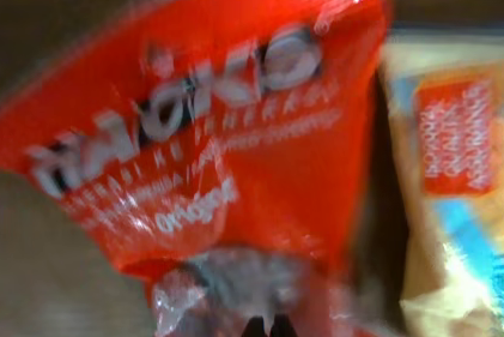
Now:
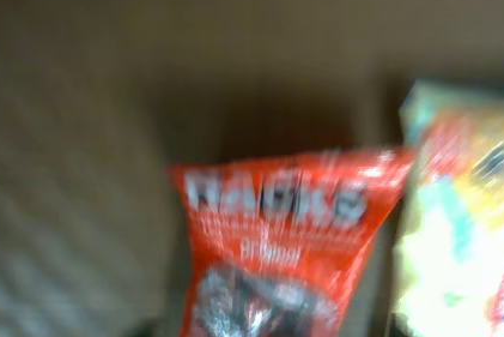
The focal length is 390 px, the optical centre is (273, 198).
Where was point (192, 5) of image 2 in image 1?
[51, 22]
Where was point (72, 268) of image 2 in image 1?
out of view
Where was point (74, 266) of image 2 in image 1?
out of view
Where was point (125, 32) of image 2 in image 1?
out of view
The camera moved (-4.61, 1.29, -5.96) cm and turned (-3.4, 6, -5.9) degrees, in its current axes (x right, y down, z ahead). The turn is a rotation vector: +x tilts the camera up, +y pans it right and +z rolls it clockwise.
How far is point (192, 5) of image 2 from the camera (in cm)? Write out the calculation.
Match in image 1: (51, 22)
Lens distortion: small
Without the rotation = (51, 22) rotated by (3.4, -6, 5.9) degrees = (8, -47)
Parallax in x = 8 - 192 = -184 px
Pixels from centre = 8 - 273 = -265 px
Depth = (focal length * move right - pixels from centre * move ahead) / parallax = (390 * (-4.61) - (-265) * (-5.96)) / (-184) = (-1797.9 - 1579.4) / (-184) = -3377.3 / (-184) = 18.4 cm
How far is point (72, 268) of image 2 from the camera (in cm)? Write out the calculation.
Match in image 1: out of view, so can't triangulate
Depth ≈ 22.9 cm
